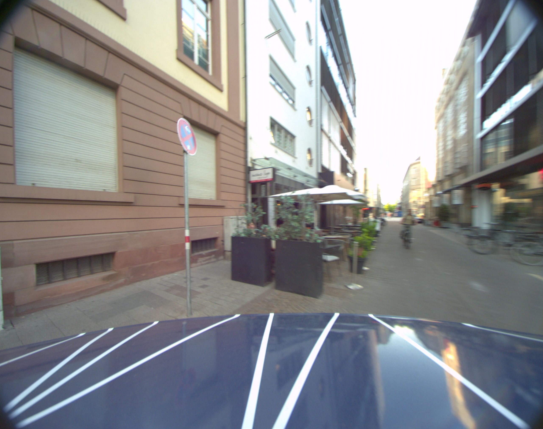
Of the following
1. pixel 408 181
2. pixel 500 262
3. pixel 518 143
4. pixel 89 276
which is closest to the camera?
pixel 89 276

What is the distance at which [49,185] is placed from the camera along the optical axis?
3249mm

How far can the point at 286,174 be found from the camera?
10.2 meters

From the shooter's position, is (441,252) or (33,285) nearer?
(33,285)

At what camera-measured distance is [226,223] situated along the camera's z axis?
20.0 feet

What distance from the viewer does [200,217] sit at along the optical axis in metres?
5.53

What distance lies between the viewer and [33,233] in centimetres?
293

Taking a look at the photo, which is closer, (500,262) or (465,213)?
(500,262)

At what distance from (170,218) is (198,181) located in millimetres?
1482

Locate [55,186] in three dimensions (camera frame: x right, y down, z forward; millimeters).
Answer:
(-3680, -471, 3286)

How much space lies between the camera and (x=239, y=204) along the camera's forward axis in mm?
6953

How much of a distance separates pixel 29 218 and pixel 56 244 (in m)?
0.51

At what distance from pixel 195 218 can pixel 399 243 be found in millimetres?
10864

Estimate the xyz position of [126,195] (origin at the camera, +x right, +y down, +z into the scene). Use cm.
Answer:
(-300, -39, 400)

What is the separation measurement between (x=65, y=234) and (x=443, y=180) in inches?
1436

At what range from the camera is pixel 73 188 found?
3.47 meters

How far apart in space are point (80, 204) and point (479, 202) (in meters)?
24.4

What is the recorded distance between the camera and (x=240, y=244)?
4193mm

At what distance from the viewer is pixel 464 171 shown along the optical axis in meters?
18.7

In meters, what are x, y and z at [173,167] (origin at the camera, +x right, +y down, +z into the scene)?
(-2.46, -1.16, 4.82)

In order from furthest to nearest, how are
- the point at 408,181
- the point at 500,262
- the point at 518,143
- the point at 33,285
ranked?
the point at 408,181, the point at 518,143, the point at 500,262, the point at 33,285

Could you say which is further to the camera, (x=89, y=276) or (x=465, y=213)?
(x=465, y=213)

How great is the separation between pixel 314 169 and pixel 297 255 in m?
11.7
